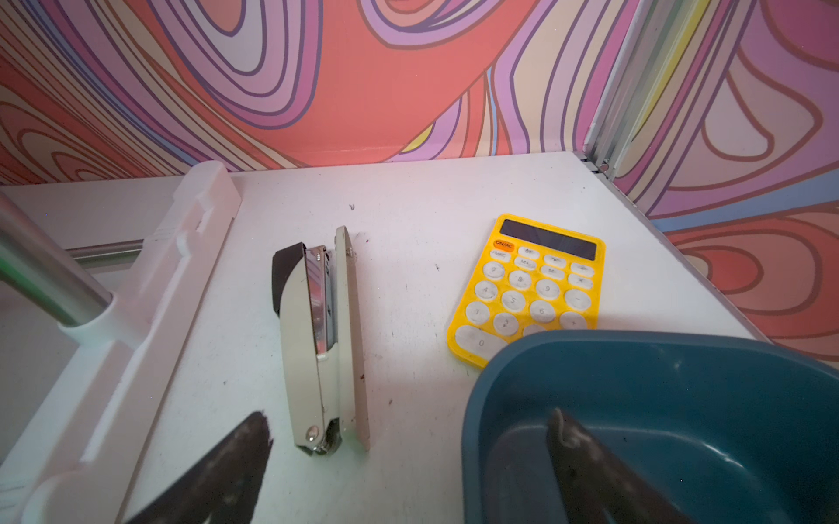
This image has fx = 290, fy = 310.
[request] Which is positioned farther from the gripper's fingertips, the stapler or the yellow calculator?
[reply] yellow calculator
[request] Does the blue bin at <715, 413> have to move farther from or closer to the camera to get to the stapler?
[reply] farther
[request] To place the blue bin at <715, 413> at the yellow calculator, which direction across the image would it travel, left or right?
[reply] left
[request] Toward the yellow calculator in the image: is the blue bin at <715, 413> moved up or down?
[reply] up
